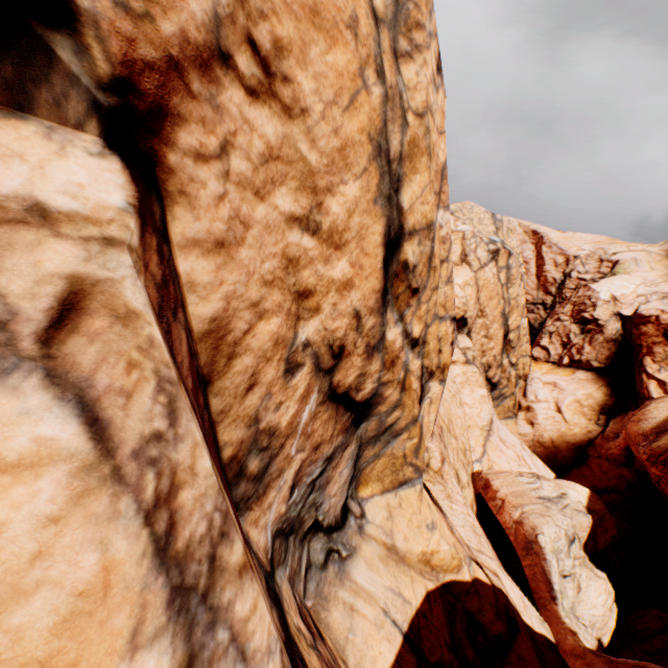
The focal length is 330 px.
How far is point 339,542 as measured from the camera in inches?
362

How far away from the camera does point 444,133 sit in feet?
30.2

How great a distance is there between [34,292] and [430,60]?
9.11m

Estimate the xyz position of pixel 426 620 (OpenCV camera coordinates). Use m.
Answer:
(2.43, 7.53, 8.78)

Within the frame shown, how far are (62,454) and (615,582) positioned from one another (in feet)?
97.1

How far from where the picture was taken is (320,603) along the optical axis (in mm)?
8047

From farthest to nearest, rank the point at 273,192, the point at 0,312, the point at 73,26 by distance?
the point at 273,192
the point at 73,26
the point at 0,312

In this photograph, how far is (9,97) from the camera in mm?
2689

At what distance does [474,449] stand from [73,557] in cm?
2405

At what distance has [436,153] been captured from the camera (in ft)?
29.0

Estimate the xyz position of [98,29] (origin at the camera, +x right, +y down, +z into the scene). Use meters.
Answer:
(-1.96, -2.53, 2.78)

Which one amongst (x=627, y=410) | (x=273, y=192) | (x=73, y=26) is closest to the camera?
(x=73, y=26)

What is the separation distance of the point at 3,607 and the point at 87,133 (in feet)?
11.4

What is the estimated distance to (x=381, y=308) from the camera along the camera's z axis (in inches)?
313

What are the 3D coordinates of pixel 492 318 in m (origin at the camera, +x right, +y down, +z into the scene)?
(13.91, -1.33, 29.38)

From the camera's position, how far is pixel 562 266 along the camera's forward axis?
42.7 m

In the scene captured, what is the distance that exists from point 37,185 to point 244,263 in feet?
7.67

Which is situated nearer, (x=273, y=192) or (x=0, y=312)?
(x=0, y=312)

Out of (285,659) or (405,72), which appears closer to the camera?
(285,659)

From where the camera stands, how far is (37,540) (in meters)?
1.68

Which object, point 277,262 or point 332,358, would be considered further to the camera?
point 332,358

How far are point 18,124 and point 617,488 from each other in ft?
130

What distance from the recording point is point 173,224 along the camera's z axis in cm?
361
